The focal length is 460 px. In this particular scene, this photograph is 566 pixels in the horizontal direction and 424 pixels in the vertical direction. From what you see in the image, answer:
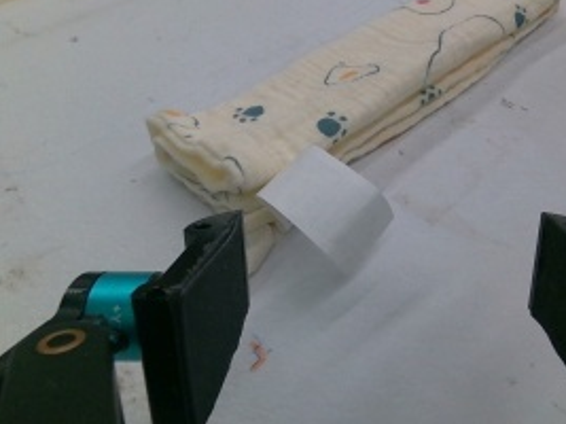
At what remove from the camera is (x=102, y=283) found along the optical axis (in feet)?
0.281

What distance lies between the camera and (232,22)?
33.5 centimetres

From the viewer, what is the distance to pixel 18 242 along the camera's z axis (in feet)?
0.698

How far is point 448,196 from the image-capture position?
0.203 metres

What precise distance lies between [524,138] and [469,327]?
117 mm

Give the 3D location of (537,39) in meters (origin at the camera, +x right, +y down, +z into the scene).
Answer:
(0.170, -0.116, 0.288)

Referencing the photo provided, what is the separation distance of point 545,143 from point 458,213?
2.81 inches

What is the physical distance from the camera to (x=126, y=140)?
0.253 metres

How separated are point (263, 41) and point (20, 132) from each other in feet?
0.502

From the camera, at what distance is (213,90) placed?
10.97 inches

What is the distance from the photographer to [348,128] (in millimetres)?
204

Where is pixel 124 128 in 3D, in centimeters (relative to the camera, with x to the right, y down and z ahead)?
(-8.4, -4.5, 26.1)

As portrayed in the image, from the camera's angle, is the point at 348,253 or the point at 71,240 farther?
the point at 71,240

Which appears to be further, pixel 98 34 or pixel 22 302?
pixel 98 34

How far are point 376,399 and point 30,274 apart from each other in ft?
0.479

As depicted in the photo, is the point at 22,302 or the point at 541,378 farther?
the point at 22,302

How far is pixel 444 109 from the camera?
246 millimetres

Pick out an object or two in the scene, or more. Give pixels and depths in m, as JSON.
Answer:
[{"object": "white tag", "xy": [327, 204], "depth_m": 0.163}]
